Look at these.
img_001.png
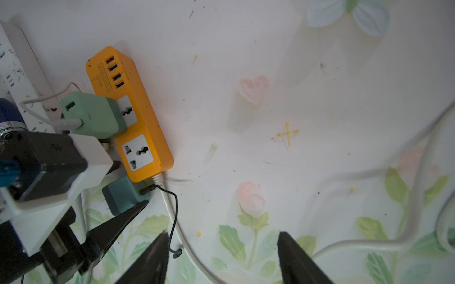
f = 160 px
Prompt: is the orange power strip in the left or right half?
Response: left

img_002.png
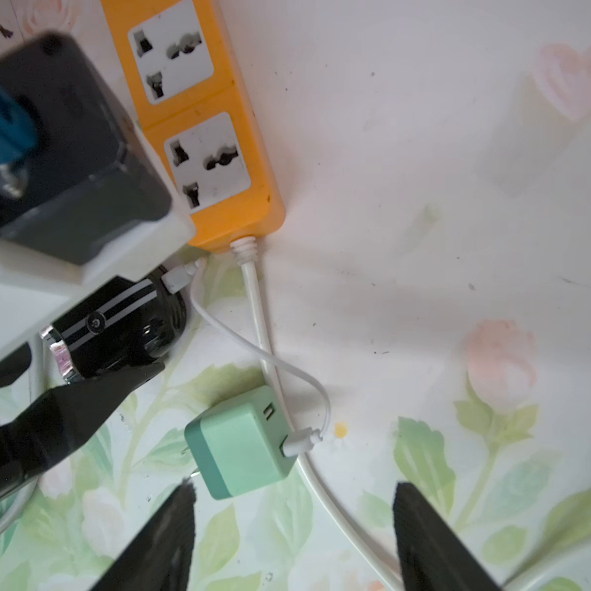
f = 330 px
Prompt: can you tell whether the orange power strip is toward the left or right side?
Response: left

